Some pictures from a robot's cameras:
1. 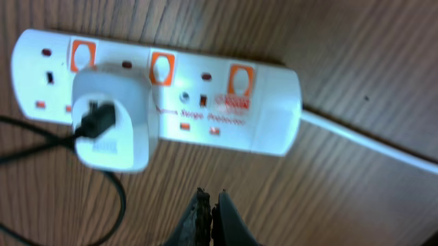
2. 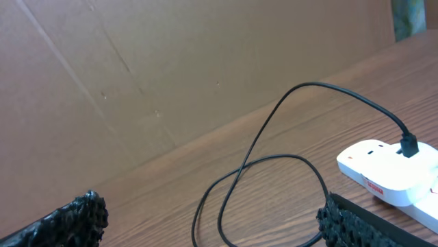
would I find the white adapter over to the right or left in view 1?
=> left
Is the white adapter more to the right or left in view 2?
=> right
